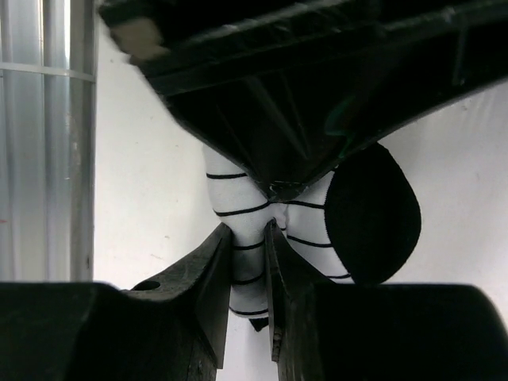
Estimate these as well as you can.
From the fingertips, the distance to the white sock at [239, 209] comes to 26 mm.
